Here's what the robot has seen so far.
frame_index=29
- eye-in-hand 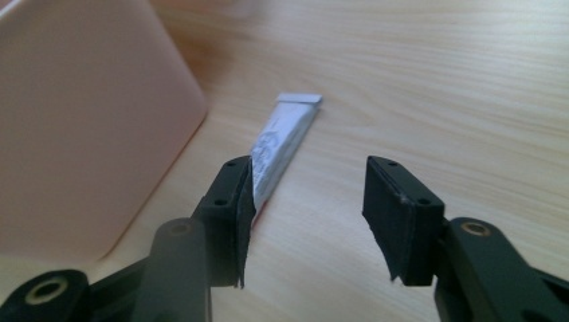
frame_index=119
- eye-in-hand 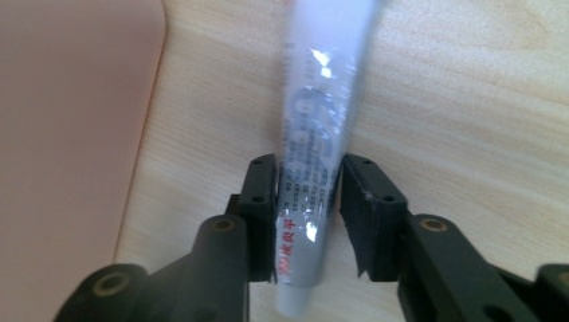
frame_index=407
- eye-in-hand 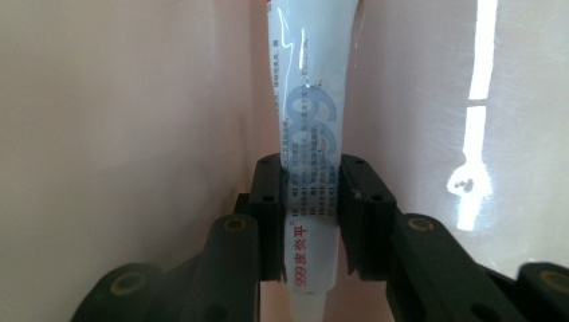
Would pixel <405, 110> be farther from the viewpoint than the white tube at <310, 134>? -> yes
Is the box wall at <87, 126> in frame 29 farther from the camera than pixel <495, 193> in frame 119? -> yes
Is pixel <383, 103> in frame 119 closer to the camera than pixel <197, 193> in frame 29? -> yes
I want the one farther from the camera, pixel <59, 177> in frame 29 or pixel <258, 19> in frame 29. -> pixel <258, 19> in frame 29
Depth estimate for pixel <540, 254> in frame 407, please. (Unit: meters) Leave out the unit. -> 0.111
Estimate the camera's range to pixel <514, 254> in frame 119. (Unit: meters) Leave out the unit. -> 0.115
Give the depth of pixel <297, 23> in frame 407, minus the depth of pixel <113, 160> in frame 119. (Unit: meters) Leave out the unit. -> -0.031
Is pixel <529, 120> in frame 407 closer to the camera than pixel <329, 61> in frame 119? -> no
